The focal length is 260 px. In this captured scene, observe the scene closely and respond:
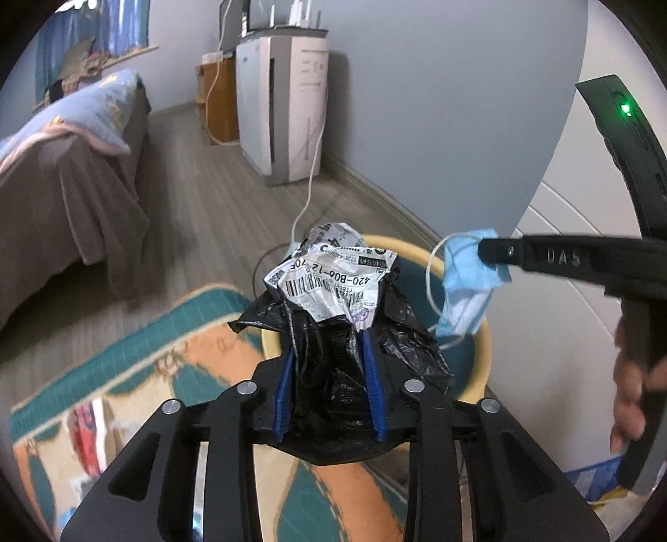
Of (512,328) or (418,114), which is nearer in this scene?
(512,328)

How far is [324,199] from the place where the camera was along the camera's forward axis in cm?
87.3

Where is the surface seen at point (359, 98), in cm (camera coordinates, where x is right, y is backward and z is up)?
(8.2, -69.4, 58.0)

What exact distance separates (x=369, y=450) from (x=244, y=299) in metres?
0.27

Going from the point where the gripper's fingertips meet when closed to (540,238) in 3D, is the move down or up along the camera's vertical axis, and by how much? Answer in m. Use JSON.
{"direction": "up", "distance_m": 0.051}

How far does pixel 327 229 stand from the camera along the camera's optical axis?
0.532 feet

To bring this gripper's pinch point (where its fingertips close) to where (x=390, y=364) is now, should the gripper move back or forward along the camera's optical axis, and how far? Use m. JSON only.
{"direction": "back", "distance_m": 0.041}

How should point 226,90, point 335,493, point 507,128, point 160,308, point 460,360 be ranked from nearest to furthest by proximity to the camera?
point 335,493, point 460,360, point 507,128, point 160,308, point 226,90

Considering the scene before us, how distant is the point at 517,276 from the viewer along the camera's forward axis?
0.34m

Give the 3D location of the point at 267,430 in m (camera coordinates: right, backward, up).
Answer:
(-0.019, -0.061, -0.043)

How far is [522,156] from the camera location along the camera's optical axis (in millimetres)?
379

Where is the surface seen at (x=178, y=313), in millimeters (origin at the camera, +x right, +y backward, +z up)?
(-184, -262, -45)

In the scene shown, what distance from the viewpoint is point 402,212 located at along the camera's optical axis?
29.57 inches

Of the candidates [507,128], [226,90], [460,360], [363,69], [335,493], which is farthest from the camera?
[226,90]

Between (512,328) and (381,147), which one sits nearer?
(512,328)

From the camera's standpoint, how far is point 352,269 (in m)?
0.14

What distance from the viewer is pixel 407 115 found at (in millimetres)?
580

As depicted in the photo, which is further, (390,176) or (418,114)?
(390,176)

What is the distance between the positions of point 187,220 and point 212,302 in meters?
0.62

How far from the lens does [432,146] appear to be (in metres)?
0.57

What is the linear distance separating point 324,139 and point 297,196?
299 mm

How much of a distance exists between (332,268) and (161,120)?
282.0 centimetres

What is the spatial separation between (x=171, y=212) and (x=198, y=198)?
11.7 centimetres

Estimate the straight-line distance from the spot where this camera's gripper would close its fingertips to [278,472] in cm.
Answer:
15.2

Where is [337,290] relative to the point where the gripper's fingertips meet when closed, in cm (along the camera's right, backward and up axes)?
(0.2, 0.0, 2.7)

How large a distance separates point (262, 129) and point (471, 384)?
0.88m

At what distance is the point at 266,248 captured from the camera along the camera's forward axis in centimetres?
69.0
